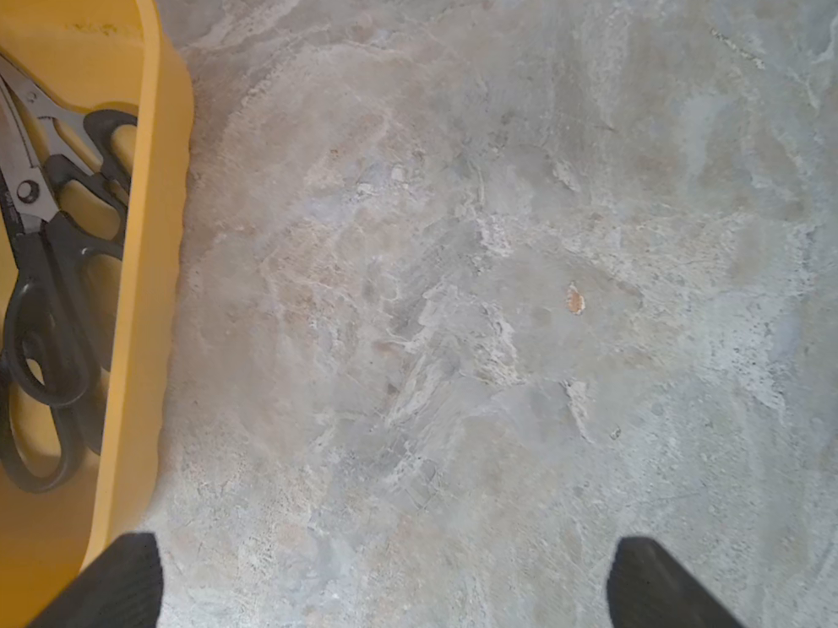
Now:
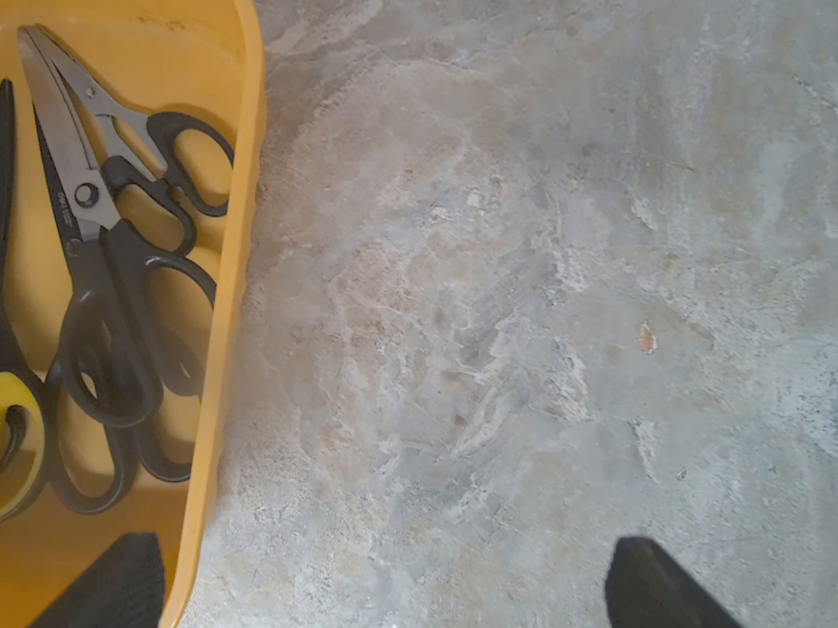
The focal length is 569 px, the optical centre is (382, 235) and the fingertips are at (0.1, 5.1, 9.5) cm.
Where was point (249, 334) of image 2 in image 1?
[187, 316]
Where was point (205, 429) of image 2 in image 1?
[112, 408]
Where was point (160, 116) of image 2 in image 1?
[96, 114]
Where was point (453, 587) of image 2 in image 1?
[392, 555]
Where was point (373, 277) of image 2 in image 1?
[303, 254]
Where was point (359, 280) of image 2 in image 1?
[290, 258]
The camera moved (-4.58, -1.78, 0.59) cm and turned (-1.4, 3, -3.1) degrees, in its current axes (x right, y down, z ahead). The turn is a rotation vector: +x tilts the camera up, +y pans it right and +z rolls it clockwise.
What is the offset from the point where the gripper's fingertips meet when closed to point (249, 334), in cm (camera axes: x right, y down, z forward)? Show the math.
In image 1: (187, 316)
Lens distortion: small
Corrected for the turn = (187, 316) rotated by (1.4, -3, 3.1) degrees = (150, 292)
Disparity in x = 150 − 249 = -99 px
Pixels from centre = 150 − 382 = -232 px
Depth = (focal length × move right − pixels from centre × move ahead) ÷ disparity = (569 × (-4.58) − (-232) × 0.59) ÷ (-99) = (-2606.02 − (-136.88)) ÷ (-99) = -2469.14 ÷ (-99) = 24.9 cm
Right of the camera ≈ -5.8 cm
Down from the camera ≈ 4.0 cm
Offset = (right, down, depth) − fingertips = (-5.8, 4.0, 24.9) − (0.1, 5.1, 9.5) = (-5.9, -1.1, 15.4) cm
Would closing now pinch that exact spot? no
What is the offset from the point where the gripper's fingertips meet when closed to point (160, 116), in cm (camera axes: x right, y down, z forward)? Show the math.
In image 1: (96, 114)
Lens distortion: small
Corrected for the turn = (96, 114) rotated by (1.4, -3, 3.1) degrees = (63, 79)
Disparity in x = 63 − 160 = -97 px
Pixels from centre = 63 − 382 = -319 px
Depth = (focal length × move right − pixels from centre × move ahead) ÷ disparity = (569 × (-4.58) − (-319) × 0.59) ÷ (-97) = (-2606.02 − (-188.21)) ÷ (-97) = -2417.81 ÷ (-97) = 24.9 cm
Right of the camera ≈ -9.7 cm
Down from the camera ≈ -4.9 cm
Offset = (right, down, depth) − fingertips = (-9.7, -4.9, 24.9) − (0.1, 5.1, 9.5) = (-9.8, -10.0, 15.4) cm
Would closing now pinch that exact spot? no
